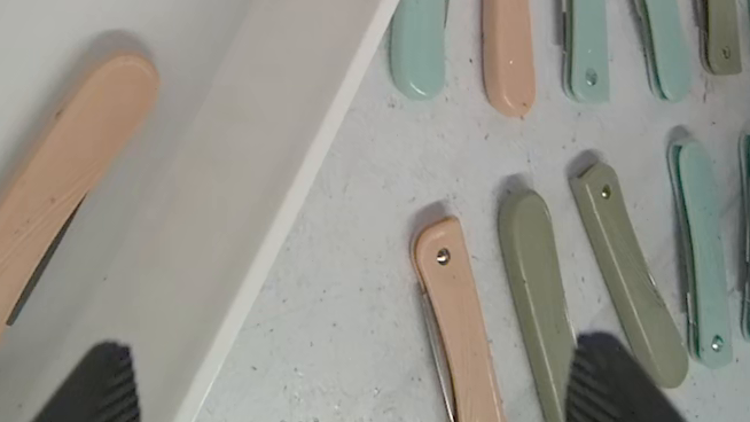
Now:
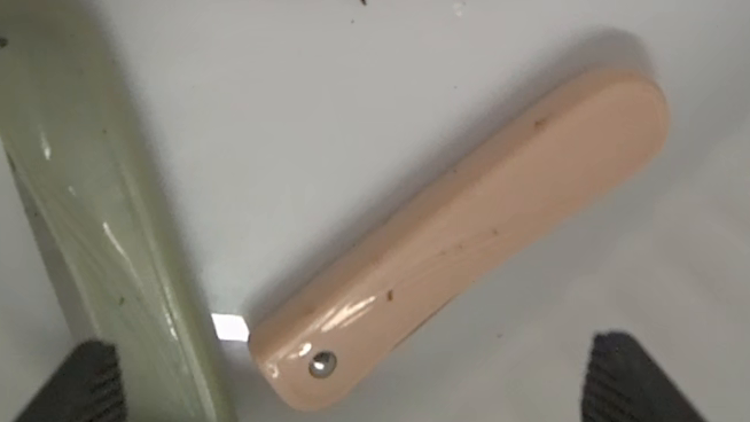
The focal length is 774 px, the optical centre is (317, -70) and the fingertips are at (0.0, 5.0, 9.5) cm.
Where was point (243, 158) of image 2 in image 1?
out of view
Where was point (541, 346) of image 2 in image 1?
[131, 267]
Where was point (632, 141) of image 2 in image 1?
[131, 98]
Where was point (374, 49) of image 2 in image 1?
out of view
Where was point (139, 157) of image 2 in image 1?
out of view
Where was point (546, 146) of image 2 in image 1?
[66, 127]
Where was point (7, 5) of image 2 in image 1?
out of view
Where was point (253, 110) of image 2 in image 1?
out of view
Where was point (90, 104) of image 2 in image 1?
out of view
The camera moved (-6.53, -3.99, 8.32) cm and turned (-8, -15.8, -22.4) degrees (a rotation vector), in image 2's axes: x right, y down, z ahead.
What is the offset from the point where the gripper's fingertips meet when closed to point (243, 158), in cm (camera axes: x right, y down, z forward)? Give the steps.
Match in image 1: out of view, so can't triangulate
Depth by eye ≈ 15.2 cm
Right of the camera ≈ -1.5 cm
Down from the camera ≈ 4.2 cm
Offset = (right, down, depth) - fingertips = (-1.5, 4.2, 15.2) - (0.0, 5.0, 9.5) = (-1.5, -0.8, 5.7) cm
Would closing now pinch that exact spot? no
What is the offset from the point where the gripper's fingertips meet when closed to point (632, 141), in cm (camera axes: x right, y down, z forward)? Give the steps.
Match in image 1: (131, 98)
Lens distortion: small
Without the rotation = (131, 98) rotated by (8, 15.8, 22.4) degrees = (317, -53)
Disparity in x = 317 - 632 = -315 px
Pixels from centre = 317 - 317 = 0 px
Depth = (focal length × move right - pixels from centre × move ahead) / disparity = (774 × (-6.53) - 0 × 8.32) / (-315) = (-5054.22 - 0) / (-315) = -5054.22 / (-315) = 16.0 cm
Right of the camera ≈ 6.5 cm
Down from the camera ≈ 4.1 cm
Offset = (right, down, depth) - fingertips = (6.5, 4.1, 16.0) - (0.0, 5.0, 9.5) = (6.5, -0.9, 6.5) cm
Would closing now pinch that exact spot? no
